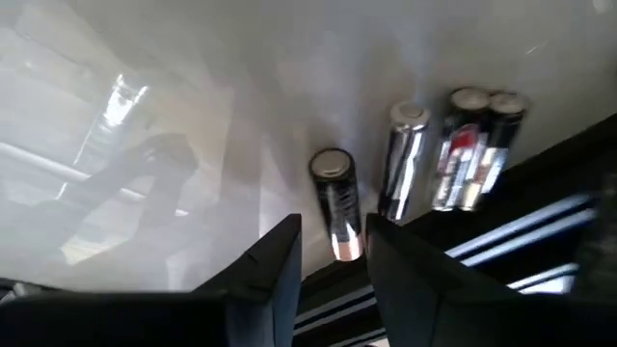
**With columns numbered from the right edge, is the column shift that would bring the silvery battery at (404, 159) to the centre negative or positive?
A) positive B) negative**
A

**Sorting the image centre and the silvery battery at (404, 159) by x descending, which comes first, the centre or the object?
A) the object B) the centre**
A

